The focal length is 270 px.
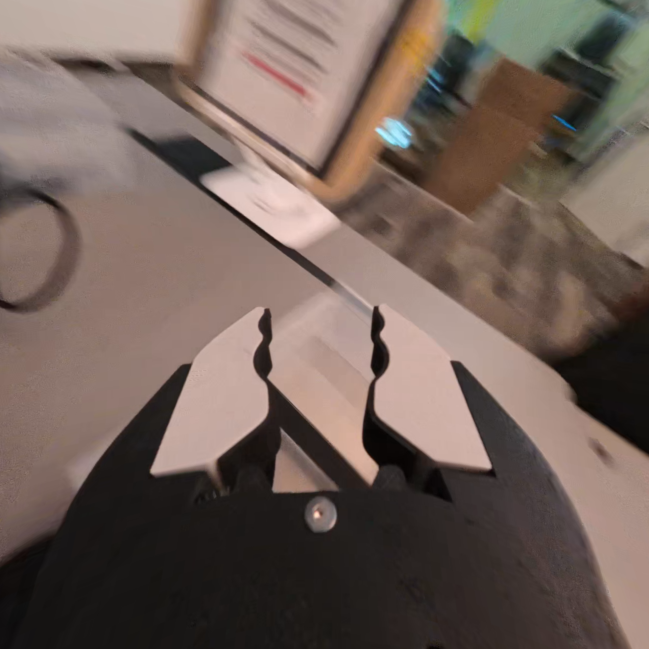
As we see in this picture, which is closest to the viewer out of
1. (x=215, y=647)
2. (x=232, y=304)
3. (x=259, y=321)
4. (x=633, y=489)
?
(x=215, y=647)

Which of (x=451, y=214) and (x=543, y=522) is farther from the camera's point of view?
(x=451, y=214)

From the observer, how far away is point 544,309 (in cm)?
197.4

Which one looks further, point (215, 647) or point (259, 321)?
point (259, 321)

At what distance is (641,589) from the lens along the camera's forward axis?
35.3 cm

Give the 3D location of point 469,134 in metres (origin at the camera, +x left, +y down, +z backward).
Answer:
(-1.126, -1.479, -2.122)

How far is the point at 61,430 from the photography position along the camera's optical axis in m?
0.256

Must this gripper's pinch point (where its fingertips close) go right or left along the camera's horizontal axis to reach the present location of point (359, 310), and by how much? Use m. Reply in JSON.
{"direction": "right", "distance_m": 0.059}

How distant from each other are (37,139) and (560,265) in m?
3.301

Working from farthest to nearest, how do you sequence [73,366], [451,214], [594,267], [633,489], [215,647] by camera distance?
[594,267] > [451,214] > [633,489] > [73,366] > [215,647]

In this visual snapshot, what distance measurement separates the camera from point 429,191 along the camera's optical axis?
2511mm

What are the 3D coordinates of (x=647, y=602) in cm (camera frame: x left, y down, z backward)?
(-41.0, 35.3, -34.6)

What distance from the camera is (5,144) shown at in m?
0.320

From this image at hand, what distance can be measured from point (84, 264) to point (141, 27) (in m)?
3.339

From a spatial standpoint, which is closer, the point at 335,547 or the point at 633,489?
the point at 335,547

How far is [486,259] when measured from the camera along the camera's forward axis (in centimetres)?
214.8

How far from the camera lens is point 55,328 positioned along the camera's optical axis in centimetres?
30.4

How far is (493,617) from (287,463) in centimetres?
28.5

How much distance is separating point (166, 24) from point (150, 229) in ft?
11.123

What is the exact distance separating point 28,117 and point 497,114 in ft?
8.490

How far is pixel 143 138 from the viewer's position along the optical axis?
54.9 centimetres

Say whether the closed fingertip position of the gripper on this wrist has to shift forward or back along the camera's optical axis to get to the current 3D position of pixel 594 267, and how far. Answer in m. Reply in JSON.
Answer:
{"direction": "forward", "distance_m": 2.523}

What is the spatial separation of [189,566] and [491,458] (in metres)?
0.064

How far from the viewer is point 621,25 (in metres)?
3.769

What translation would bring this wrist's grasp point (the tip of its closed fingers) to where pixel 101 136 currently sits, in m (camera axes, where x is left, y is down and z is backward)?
(0.308, -0.254, -0.233)

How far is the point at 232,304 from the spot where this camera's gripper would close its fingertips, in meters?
0.278

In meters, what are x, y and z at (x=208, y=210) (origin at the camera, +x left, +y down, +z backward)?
(0.207, -0.204, -0.484)
